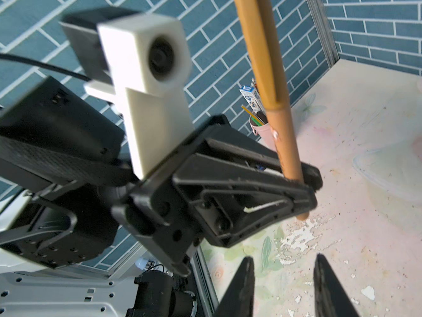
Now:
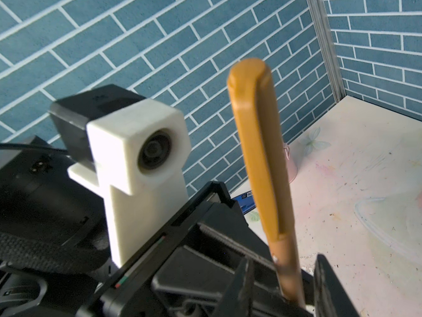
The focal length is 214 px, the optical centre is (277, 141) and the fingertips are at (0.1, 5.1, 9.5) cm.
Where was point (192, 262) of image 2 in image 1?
[205, 163]
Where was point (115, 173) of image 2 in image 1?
[129, 73]
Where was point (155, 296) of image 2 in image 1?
[177, 191]
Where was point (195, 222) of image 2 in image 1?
[203, 138]
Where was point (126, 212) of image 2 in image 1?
[142, 122]
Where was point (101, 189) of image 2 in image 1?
[118, 97]
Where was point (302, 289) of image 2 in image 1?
[301, 173]
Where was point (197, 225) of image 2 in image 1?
[205, 140]
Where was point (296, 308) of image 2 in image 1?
[297, 185]
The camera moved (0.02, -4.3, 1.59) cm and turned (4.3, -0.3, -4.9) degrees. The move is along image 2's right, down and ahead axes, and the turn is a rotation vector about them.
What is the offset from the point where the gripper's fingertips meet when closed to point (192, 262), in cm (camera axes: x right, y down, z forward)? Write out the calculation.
Match in image 1: (205, 163)
Lens distortion: small
With the camera's turn undone = (205, 163) rotated by (-4.3, 0.3, 4.9) degrees = (203, 173)
Disparity in y = 173 - 262 = -89 px
Pixels from centre = 173 - 141 = 32 px
Depth = (focal length · move down - pixels from centre · move ahead) / disparity = (214 · (-4.3) - 32 · 1.59) / (-89) = (-920.2 - 50.88) / (-89) = -971.08 / (-89) = 10.9 cm
Right of the camera ≈ -4.4 cm
Down from the camera ≈ 5.7 cm
From the fingertips = (right, down, depth) - fingertips = (-4.4, 5.7, 10.9) - (0.1, 5.1, 9.5) = (-4.5, 0.6, 1.4) cm
Between the fingers? maybe
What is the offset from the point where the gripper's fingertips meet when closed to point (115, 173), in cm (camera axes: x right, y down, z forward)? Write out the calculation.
Match in image 1: (129, 73)
Lens distortion: small
With the camera's turn undone = (129, 73) rotated by (-4.3, 0.3, 4.9) degrees = (139, 79)
Disparity in y = 79 - 173 = -94 px
Pixels from centre = 79 - 141 = -62 px
Depth = (focal length · move down - pixels from centre · move ahead) / disparity = (214 · (-4.3) - (-62) · 1.59) / (-94) = (-920.2 - (-98.58)) / (-94) = -821.62 / (-94) = 8.7 cm
Right of the camera = (x - centre x) · depth / focal length = (115 - 277) · 8.7 / 214 = -6.6 cm
Down from the camera = (y - centre y) · depth / focal length = (173 - 141) · 8.7 / 214 = 1.3 cm
From the fingertips = (right, down, depth) - fingertips = (-6.6, 1.3, 8.7) - (0.1, 5.1, 9.5) = (-6.7, -3.8, -0.8) cm
Between the fingers? no
